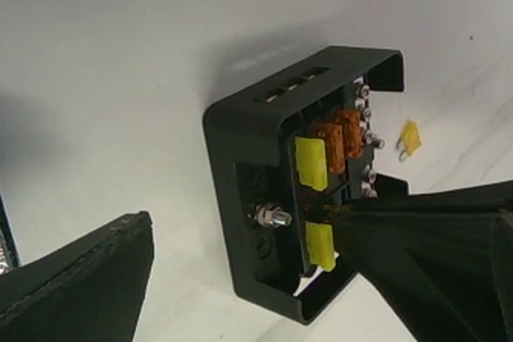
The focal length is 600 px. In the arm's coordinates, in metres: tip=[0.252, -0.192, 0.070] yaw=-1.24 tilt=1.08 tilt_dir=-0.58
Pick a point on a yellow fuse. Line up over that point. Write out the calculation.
Yellow fuse: pixel (312, 161)
Where the gripper would land: (124, 171)
Offset right in the picture ≈ 0.058 m
Offset up in the picture ≈ -0.007 m
Picture right, in the arm's axes = (cos(yaw), sin(yaw)) = (cos(-1.24), sin(-1.24)) = (0.325, -0.946)
Picture up, in the arm's axes = (-sin(yaw), cos(yaw)) = (0.946, 0.325)
Move = offset right * picture right + offset up * picture up = 0.058 * (0.325, -0.946) + (-0.007) * (0.946, 0.325) = (0.012, -0.057) m
Target = tip + move = (0.252, -0.192) + (0.012, -0.057) = (0.264, -0.249) m
Distance to move = sqrt(0.012^2 + (-0.057)^2) = 0.058 m
Lined up before the move (within 0.02 m)? 0.058 >= 0.02, so no
